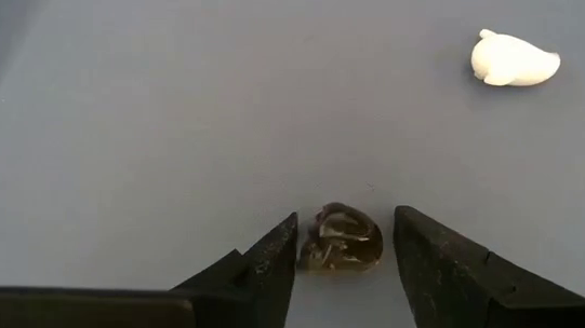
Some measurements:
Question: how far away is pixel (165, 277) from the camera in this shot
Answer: 96 millimetres.

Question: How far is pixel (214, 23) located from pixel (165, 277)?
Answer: 80 millimetres.

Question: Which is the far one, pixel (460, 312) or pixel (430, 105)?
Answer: Pixel (430, 105).

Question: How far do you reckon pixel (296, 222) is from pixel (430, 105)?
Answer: 54 millimetres.

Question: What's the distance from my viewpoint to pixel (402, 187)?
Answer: 100 millimetres.

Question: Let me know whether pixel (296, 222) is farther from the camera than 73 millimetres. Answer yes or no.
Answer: Yes.

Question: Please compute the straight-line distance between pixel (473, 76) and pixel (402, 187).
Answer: 42 millimetres.

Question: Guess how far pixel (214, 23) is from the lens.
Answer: 115 millimetres.

